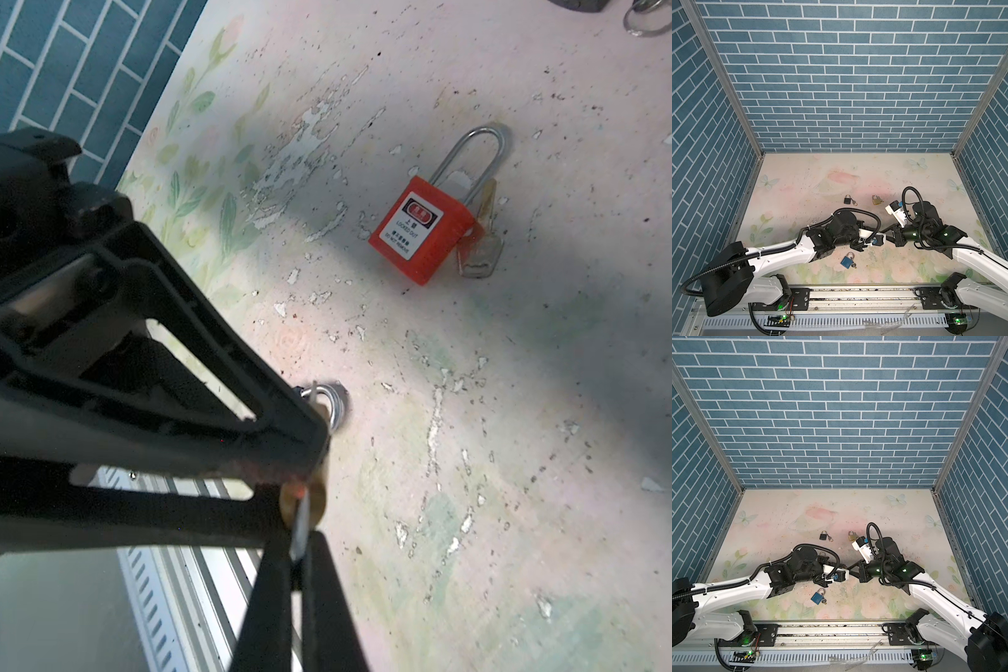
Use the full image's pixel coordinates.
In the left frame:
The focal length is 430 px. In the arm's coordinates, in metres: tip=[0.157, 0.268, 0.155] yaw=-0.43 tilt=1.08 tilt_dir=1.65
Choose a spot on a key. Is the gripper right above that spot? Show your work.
Key: pixel (301, 525)
Where the gripper would land: (501, 531)
Error right in the image ≈ 0.005 m (measured parallel to the ground, though from here the point appears left of the landing spot)
Error up in the image ≈ 0.006 m
Image right, in the arm's axes = (cos(yaw), sin(yaw)) = (cos(-0.43), sin(-0.43)) = (0.909, -0.417)
Image up, in the arm's axes = (-sin(yaw), cos(yaw)) = (0.417, 0.909)
Move = error right * image right + error up * image up = 0.005 * (0.909, -0.417) + 0.006 * (0.417, 0.909) = (0.007, 0.003) m
Goal = tip + move = (0.157, 0.268) + (0.007, 0.003) = (0.164, 0.271) m
Length of the move = sqrt(0.007^2 + 0.003^2) = 0.008 m
Lined up (within 0.02 m)? 0.008 < 0.02, so yes
